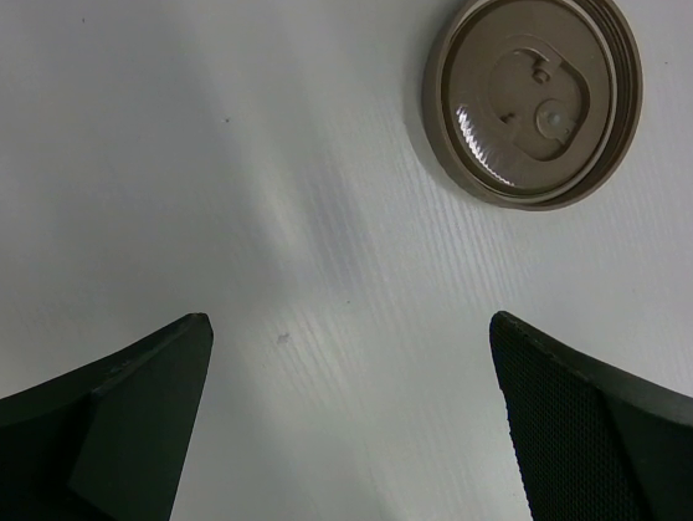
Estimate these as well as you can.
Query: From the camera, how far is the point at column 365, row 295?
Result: 0.249 m
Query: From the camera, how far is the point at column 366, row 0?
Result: 0.229 m
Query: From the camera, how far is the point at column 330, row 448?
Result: 0.256 m
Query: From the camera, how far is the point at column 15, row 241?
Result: 0.207 m
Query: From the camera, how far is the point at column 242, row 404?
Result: 0.242 m
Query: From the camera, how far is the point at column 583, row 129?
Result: 0.259 m
